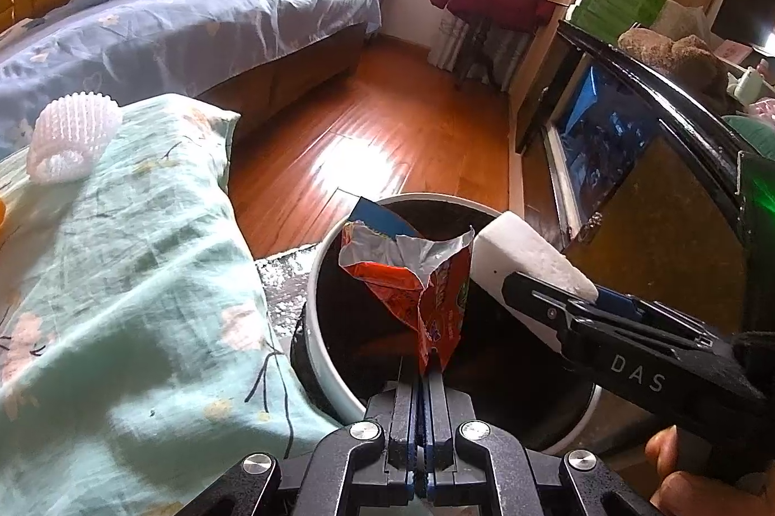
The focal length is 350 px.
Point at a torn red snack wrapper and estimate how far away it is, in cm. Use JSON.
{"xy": [421, 278], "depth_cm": 11.6}
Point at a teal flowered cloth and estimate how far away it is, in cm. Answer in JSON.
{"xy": [138, 372], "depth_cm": 10.7}
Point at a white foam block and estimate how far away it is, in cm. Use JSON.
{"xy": [508, 245], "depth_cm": 17.7}
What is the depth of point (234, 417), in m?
0.106
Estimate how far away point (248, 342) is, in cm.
13.4
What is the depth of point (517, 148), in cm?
109.5
